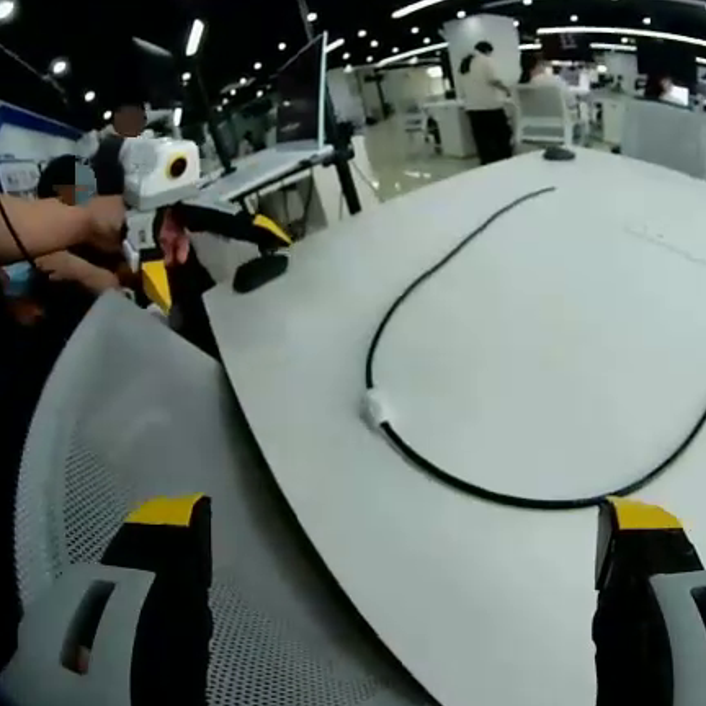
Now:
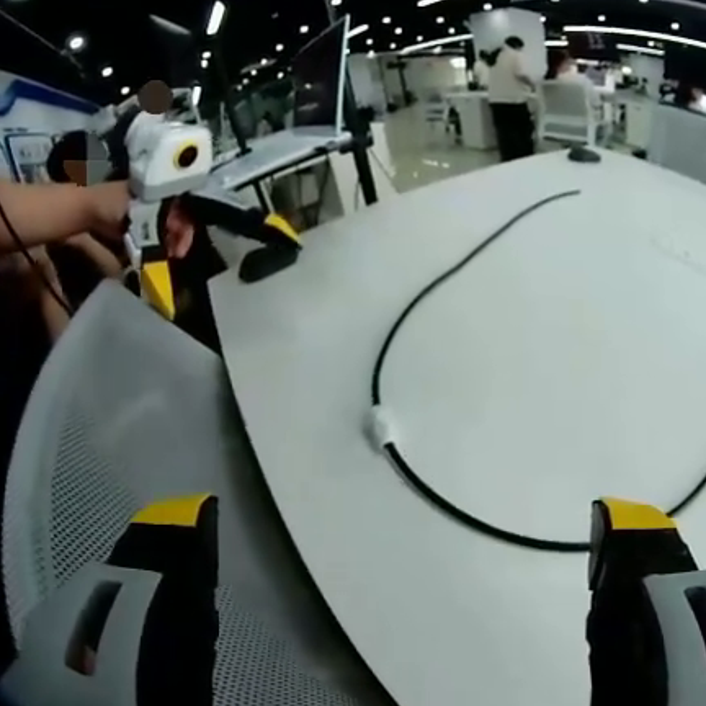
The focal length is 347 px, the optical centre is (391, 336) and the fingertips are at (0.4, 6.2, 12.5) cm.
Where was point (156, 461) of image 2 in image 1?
[164, 459]
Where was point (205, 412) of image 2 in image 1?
[209, 416]
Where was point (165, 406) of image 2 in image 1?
[169, 413]
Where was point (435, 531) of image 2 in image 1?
[432, 500]
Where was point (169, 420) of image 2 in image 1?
[174, 426]
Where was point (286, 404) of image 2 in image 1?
[286, 398]
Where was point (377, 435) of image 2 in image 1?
[372, 415]
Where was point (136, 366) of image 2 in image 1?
[139, 375]
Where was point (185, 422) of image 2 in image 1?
[190, 427]
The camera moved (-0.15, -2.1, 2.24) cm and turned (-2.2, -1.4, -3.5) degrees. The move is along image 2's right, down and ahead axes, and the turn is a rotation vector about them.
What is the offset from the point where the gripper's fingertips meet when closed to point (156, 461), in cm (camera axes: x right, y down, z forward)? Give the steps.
Match in image 1: (164, 459)
Lens distortion: too large to triangulate
Depth by eye ~ 20.7 cm
Right of the camera ~ -18.0 cm
Down from the camera ~ 9.6 cm
From the fingertips = (right, down, depth) - fingertips = (-18.0, 9.6, 20.7) - (0.4, 6.2, 12.5) = (-18.4, 3.4, 8.2) cm
Would closing now pinch that exact spot? no
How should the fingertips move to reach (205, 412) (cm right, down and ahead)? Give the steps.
Match in image 1: (209, 416)
Lens distortion: too large to triangulate
Depth by eye ~ 29.5 cm
Right of the camera ~ -18.0 cm
Down from the camera ~ 7.4 cm
From the fingertips = (right, down, depth) - fingertips = (-18.0, 7.4, 29.5) - (0.4, 6.2, 12.5) = (-18.4, 1.2, 17.0) cm
Would closing now pinch that exact spot? no
